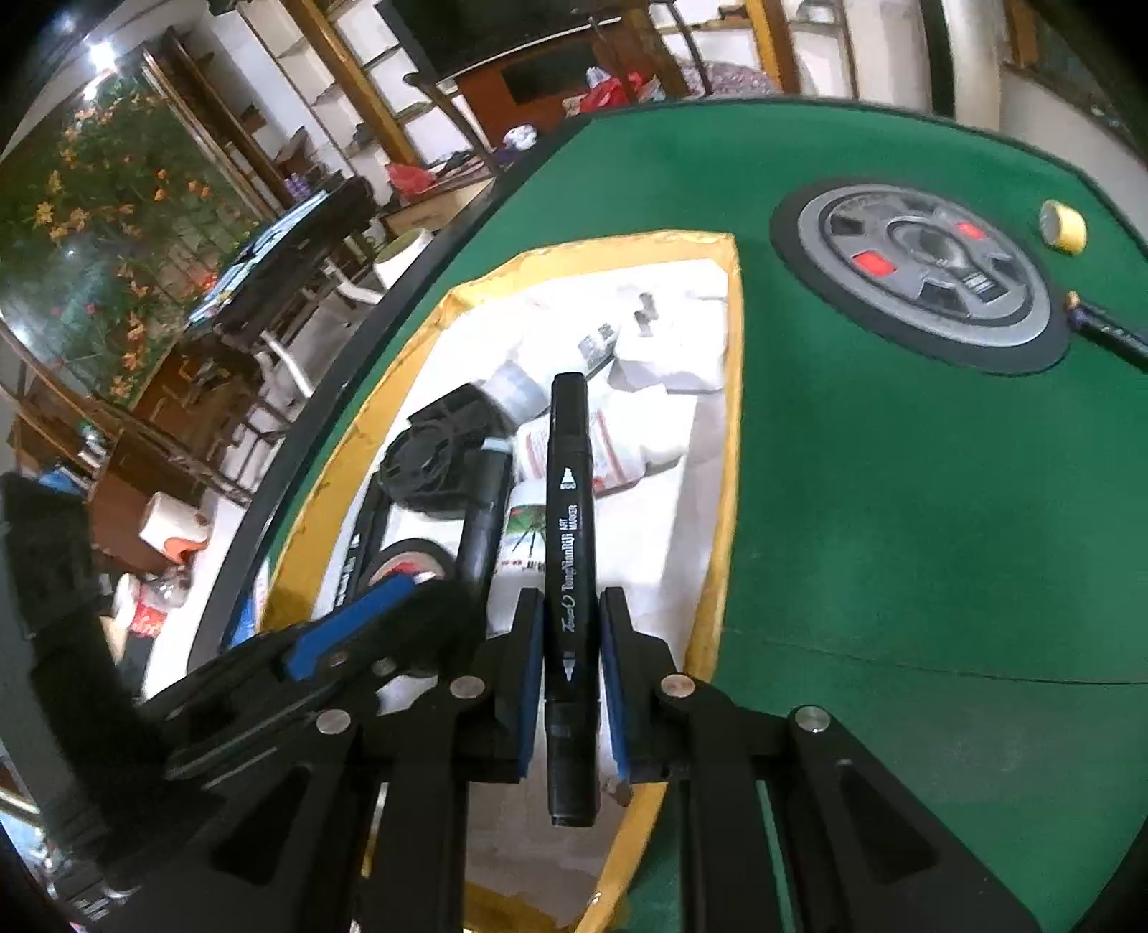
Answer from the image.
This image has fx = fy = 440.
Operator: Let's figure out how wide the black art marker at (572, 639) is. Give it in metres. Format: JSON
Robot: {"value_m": 0.013}
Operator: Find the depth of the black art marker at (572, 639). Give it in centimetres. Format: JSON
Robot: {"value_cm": 10.8}
